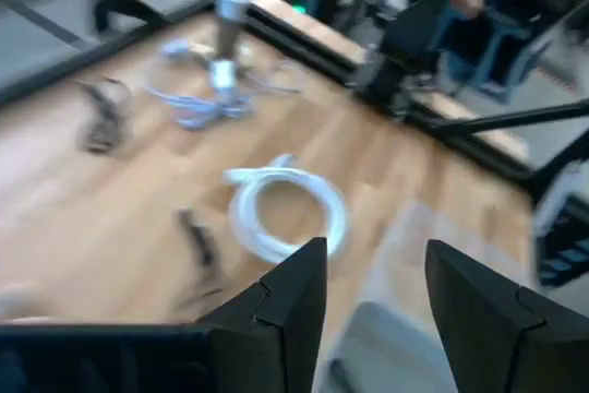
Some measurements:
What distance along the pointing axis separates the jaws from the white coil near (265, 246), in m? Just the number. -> 0.271
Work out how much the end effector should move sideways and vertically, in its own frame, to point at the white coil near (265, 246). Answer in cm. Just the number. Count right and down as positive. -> (-10.6, 13.5)
